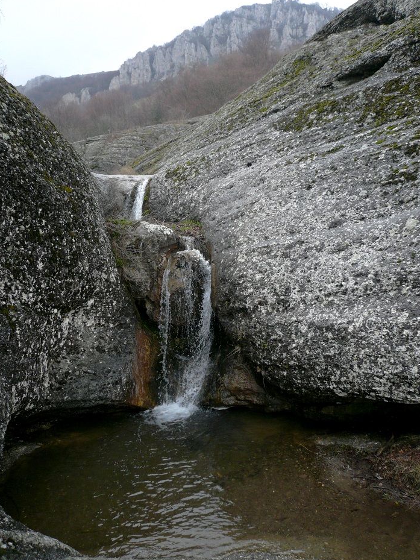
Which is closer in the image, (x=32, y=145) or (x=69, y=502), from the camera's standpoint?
(x=69, y=502)

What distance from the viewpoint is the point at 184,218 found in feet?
33.5

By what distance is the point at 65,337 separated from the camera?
6.39 m

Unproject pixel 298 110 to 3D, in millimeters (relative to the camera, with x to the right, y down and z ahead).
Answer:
(2474, -4729, 9950)

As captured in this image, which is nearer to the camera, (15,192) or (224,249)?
(15,192)

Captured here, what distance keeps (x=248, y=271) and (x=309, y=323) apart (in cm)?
181

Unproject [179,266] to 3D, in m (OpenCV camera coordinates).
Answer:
(-0.72, -0.33, 8.42)

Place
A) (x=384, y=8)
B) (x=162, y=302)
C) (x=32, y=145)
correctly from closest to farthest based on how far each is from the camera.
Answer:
1. (x=32, y=145)
2. (x=162, y=302)
3. (x=384, y=8)

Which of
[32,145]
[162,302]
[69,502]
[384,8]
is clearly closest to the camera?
[69,502]

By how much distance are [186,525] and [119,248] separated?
18.4ft

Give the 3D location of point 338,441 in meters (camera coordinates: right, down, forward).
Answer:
(2.19, 2.74, 6.04)

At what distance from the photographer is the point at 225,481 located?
17.8ft

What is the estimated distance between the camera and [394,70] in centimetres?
860

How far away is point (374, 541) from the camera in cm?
421

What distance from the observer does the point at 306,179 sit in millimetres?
8017

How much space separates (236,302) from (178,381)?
2276 mm

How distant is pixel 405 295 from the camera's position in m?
5.46

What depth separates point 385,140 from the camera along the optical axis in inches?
291

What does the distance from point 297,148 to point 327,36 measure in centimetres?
725

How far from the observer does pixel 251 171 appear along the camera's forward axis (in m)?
9.45

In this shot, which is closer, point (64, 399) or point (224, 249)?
point (64, 399)

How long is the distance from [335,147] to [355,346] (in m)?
4.85

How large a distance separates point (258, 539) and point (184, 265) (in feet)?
18.0
